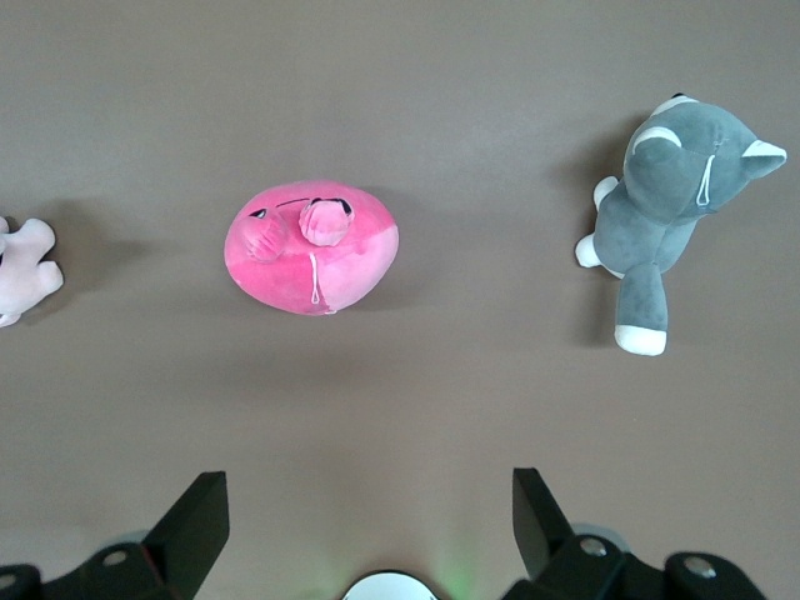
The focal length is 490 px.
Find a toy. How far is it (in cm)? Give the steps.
Location: (29, 280)
Edge pixels: (31, 219), (31, 306)
Size in the image = 306 - 219 = 87 px
Actual size ≈ 10.9 cm
Depth = focal length · actual size / size in the image = 490 · 10.9 / 87 = 61.4 cm
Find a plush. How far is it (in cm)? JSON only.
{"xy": [309, 244], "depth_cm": 46.3}
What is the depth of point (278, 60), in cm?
57.3
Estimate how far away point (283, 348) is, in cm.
64.3
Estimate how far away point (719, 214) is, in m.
0.597
